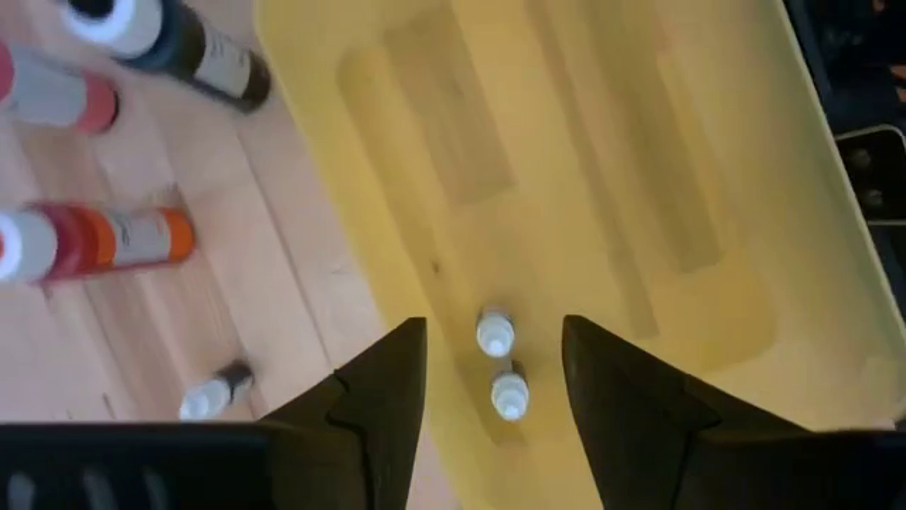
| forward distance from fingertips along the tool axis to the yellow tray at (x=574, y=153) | 14.7 centimeters |
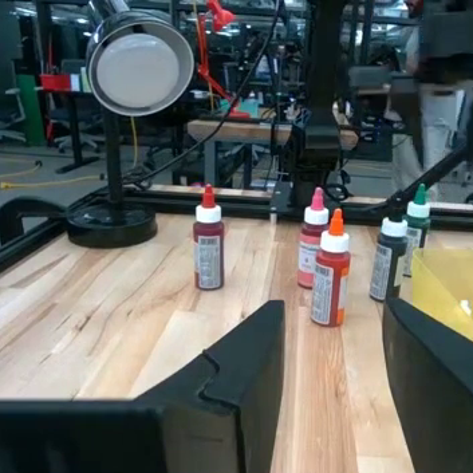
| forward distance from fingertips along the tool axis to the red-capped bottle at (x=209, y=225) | 36.2 centimeters |
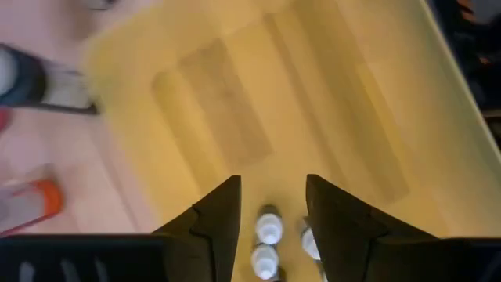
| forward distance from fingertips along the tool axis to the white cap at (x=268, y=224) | 4.2 centimeters |
